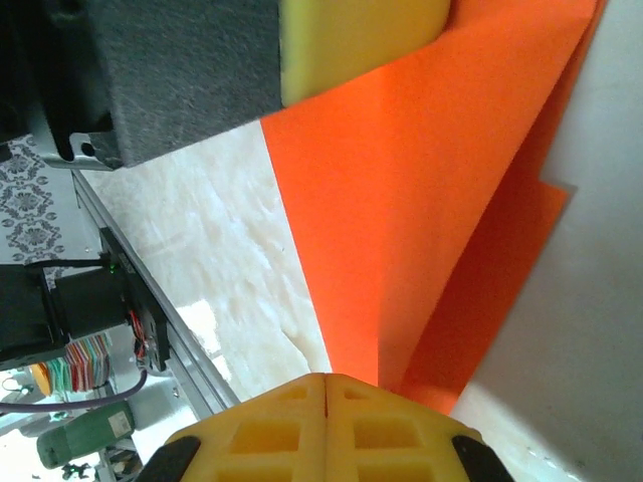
does the paper at pixel (402, 201) sit further than 2 inches away from the lens -> Yes
Between point (631, 328) and point (385, 215), how far is it? Tell me briefly. -> ~2.2 inches
Is point (23, 357) or point (227, 85) the nearer one? Tell me briefly. -> Point (227, 85) sits closer.
Which has more distance from the camera: point (385, 215) or point (205, 279)? Tell me briefly. -> Point (205, 279), by depth.
the depth at point (597, 29)? Tell me briefly. -> Roughly 2.4 inches.
depth of point (631, 328)
Tell me briefly. -> 2.7 inches or so.
Checking: how far is point (388, 431) from my camera right now? Tell me briefly. -> It's about 2.8 inches away.
